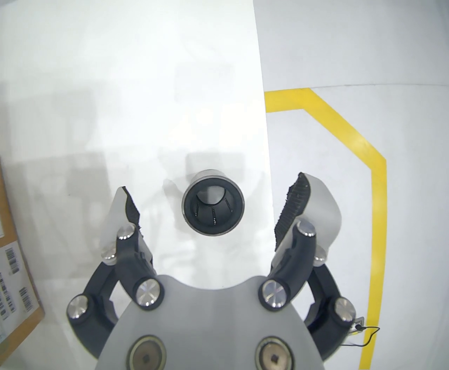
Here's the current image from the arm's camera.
- the black cylindrical bearing range from camera: 0.193 m
- the black cylindrical bearing breadth: 0.049 m
